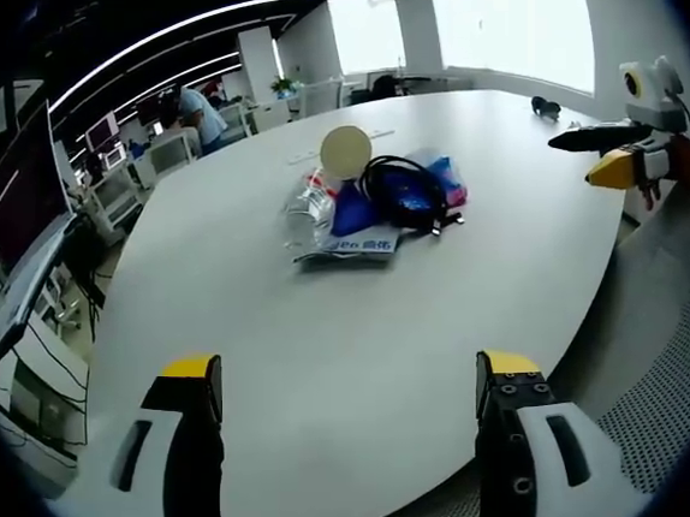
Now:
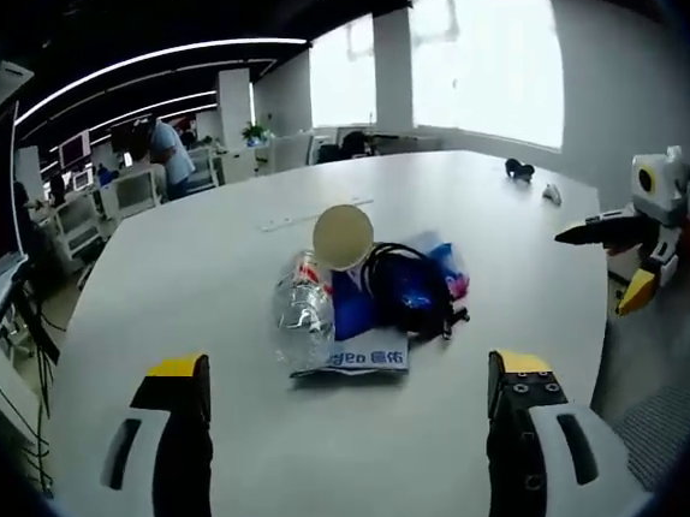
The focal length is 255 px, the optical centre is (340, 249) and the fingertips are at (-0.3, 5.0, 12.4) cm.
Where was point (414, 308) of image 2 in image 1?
[409, 210]
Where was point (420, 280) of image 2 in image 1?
[417, 188]
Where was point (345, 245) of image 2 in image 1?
[346, 158]
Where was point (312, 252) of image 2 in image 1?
[322, 168]
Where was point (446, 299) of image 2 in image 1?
[440, 203]
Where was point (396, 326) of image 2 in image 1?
[389, 223]
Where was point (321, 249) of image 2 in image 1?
[327, 163]
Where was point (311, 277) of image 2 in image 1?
[317, 183]
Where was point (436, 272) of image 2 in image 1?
[435, 182]
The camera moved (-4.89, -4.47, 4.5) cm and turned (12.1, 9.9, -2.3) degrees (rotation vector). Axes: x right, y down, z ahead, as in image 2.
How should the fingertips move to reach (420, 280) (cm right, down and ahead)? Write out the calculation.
Same point in image 1: (417, 188)
Lens distortion: small
Corrected for the turn = (417, 188) rotated by (-12.1, -9.9, 2.3) degrees = (371, 246)
Shift in x = 371 - 420 = -49 px
Pixels from centre = 371 - 340 = 31 px
Depth = (focal length × move right - pixels from centre × move ahead) / shift = (255 × (-4.89) - 31 × 4.5) / (-49) = (-1246.95 - 139.5) / (-49) = -1386.45 / (-49) = 28.3 cm
Right of the camera ≈ 9.2 cm
Down from the camera ≈ 3.6 cm
Offset = (right, down, depth) - fingertips = (9.2, 3.6, 28.3) - (-0.3, 5.0, 12.4) = (9.5, -1.4, 15.9) cm
Between the fingers? no
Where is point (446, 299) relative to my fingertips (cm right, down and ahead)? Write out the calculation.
Same point in image 1: (440, 203)
Lens distortion: small
Corrected for the turn = (440, 203) rotated by (-12.1, -9.9, 2.3) degrees = (391, 261)
Shift in x = 391 - 446 = -55 px
Pixels from centre = 391 - 340 = 51 px
Depth = (focal length × move right - pixels from centre × move ahead) / shift = (255 × (-4.89) - 51 × 4.5) / (-55) = (-1246.95 - 229.5) / (-55) = -1476.45 / (-55) = 26.8 cm
Right of the camera ≈ 12.1 cm
Down from the camera ≈ 5.8 cm
Offset = (right, down, depth) - fingertips = (12.1, 5.8, 26.8) - (-0.3, 5.0, 12.4) = (12.4, 0.8, 14.4) cm
Between the fingers? no
